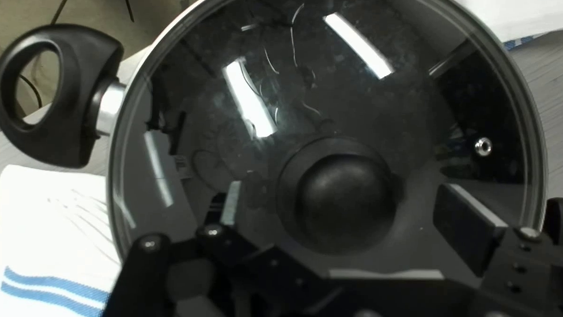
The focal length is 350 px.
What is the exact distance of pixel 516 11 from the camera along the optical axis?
28.1 centimetres

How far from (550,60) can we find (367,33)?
0.217 meters

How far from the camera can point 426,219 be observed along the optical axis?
0.200 metres

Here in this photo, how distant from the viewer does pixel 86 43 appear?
19.2 centimetres

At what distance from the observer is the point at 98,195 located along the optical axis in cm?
28.9

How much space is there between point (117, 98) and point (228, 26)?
78 millimetres

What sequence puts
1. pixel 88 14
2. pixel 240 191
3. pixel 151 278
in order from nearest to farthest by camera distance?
pixel 151 278 → pixel 240 191 → pixel 88 14

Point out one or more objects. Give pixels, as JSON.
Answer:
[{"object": "lid", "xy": [397, 104]}]

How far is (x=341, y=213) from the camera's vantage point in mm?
147

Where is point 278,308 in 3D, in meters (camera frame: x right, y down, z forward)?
(-0.001, 0.036, 0.083)

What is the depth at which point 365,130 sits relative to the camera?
193 mm

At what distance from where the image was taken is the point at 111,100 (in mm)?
200

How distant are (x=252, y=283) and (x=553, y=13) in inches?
12.93

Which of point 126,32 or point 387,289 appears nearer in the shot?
point 387,289

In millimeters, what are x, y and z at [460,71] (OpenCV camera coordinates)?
(100, -49, 195)

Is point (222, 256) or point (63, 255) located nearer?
point (222, 256)

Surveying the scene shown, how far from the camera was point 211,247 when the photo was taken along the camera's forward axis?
0.107 m

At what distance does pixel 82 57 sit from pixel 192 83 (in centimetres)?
6.5
